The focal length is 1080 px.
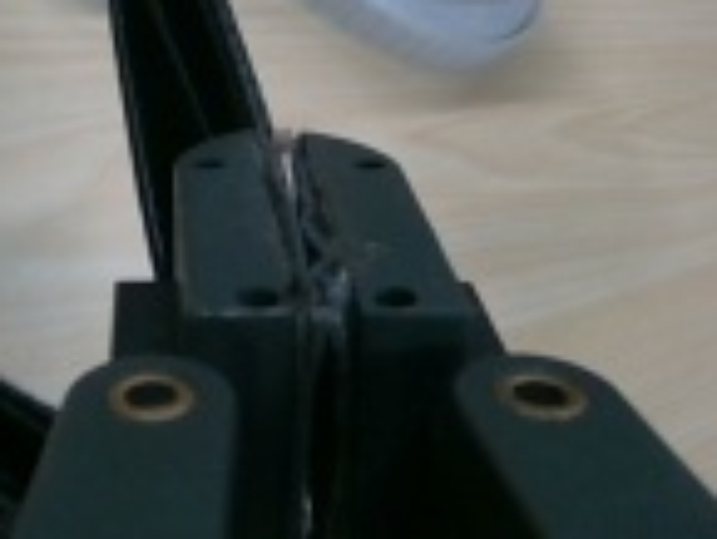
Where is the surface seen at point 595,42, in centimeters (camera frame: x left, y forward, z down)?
(-10.2, 48.1, -10.0)

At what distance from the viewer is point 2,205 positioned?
0.243m

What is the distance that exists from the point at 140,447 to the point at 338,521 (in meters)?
0.026

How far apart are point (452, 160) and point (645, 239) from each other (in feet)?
0.324

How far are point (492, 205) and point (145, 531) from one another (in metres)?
0.318

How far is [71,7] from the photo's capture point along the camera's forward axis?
0.284 metres

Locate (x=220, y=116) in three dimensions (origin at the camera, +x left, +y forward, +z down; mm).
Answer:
(19, 146, -21)

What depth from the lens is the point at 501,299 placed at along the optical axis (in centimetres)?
35.2

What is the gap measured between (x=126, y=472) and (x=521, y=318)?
11.62 inches

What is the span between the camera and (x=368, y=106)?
352 mm

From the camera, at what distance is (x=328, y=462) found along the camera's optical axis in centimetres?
8.7

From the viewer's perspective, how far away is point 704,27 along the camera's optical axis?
1.861 ft

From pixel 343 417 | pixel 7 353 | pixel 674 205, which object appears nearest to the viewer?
pixel 343 417

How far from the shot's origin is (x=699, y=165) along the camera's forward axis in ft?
1.599

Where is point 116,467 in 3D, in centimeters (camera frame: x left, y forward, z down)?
(1.5, 6.5, 1.2)

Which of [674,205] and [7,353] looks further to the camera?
[674,205]

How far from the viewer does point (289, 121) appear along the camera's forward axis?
323 mm

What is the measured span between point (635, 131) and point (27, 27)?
0.277 metres

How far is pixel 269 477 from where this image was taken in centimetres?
8.5

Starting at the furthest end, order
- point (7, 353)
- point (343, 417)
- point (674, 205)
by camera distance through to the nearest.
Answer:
point (674, 205)
point (7, 353)
point (343, 417)

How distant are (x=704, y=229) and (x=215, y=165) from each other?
0.378 m
